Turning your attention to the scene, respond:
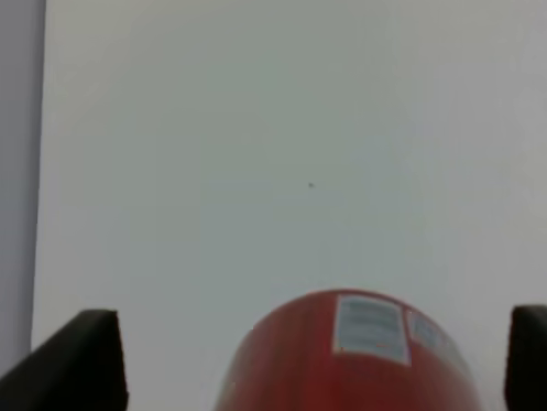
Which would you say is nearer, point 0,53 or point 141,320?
point 141,320

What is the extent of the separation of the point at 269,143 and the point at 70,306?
0.095 meters

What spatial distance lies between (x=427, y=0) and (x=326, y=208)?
0.072m

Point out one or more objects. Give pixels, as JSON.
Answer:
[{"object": "red can", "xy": [353, 381]}]

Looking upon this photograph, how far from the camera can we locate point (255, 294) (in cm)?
20.9

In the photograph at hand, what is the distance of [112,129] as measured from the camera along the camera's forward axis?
10.18 inches

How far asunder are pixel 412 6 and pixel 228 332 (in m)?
0.118

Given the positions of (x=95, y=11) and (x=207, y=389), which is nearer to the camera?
(x=207, y=389)

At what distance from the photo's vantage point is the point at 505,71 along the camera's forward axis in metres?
0.190

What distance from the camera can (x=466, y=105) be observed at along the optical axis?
0.634 ft

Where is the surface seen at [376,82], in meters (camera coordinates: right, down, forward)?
(0.032, -0.039, 0.209)

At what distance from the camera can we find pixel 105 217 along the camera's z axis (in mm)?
249

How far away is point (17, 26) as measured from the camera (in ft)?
0.970

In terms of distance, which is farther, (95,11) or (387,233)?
(95,11)

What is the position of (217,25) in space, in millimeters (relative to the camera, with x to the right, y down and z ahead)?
(-21, -67, 247)

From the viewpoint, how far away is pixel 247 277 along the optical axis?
213 millimetres

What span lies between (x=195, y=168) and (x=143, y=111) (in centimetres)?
3.6

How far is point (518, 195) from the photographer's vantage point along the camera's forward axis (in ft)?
0.591
